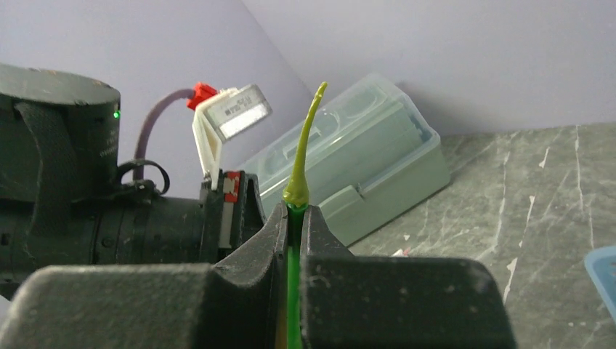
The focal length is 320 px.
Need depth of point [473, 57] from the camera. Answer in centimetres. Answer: 55.1 centimetres
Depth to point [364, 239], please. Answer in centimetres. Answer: 63.4 centimetres
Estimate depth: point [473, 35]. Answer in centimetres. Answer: 52.5 centimetres
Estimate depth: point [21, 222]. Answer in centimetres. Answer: 16.4 centimetres
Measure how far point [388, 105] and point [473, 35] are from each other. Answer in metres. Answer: 0.189 metres
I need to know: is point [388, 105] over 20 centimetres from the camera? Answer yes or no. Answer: yes
